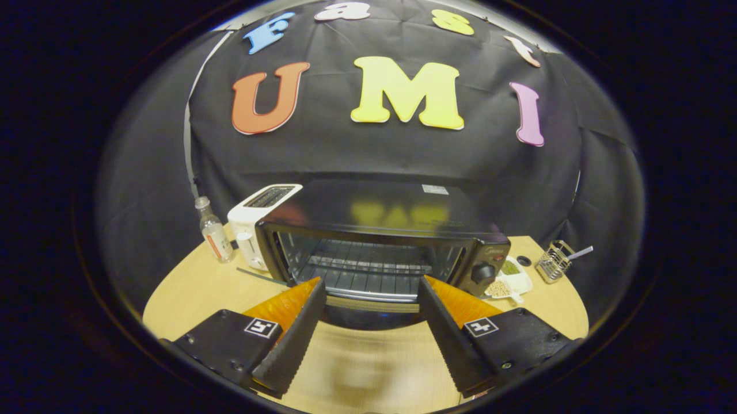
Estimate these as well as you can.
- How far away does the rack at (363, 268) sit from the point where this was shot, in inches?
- It's about 13.2 inches away.
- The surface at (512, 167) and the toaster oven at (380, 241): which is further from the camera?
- The farther one is the surface at (512, 167).
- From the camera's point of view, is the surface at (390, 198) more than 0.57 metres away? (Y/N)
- N.
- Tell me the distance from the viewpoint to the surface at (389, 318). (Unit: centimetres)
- About 26.1 centimetres from the camera.
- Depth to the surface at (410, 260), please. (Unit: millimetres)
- The surface at (410, 260) sits about 352 millimetres away.
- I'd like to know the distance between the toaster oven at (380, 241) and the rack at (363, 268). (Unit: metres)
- They're about 0.159 metres apart.
